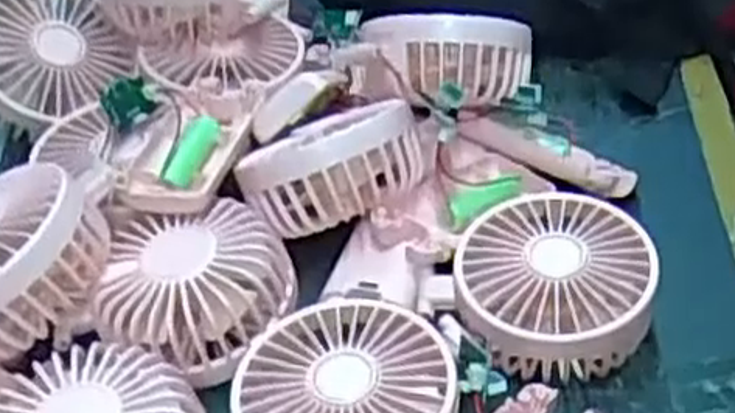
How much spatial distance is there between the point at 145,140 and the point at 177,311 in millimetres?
108

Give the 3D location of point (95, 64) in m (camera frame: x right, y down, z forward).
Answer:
(-0.144, -0.076, 0.608)

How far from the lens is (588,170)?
0.54 meters

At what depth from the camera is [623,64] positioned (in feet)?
2.10

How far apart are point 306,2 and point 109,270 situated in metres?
0.26

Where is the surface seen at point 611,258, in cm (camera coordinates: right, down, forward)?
(10.5, 2.2, 46.3)

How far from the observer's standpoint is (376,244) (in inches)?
20.07

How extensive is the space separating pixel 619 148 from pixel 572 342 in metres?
0.16

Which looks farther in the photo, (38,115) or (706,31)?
(706,31)

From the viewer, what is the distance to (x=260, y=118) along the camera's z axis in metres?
0.54

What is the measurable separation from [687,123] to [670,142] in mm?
20

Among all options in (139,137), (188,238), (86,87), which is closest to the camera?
(188,238)

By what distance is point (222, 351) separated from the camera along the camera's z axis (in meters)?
0.48

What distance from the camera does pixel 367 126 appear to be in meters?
0.50

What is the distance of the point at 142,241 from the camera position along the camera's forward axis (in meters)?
0.50

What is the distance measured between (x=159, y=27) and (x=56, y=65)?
0.190 ft

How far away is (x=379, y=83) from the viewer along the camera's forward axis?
0.54m

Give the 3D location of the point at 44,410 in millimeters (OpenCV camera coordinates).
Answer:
(-122, 78, 434)

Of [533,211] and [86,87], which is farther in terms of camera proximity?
[86,87]

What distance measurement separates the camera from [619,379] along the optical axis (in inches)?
18.44

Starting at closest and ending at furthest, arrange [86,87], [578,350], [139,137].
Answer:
[578,350] → [139,137] → [86,87]

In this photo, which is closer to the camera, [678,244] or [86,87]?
[678,244]

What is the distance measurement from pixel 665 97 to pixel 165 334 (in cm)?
31.0
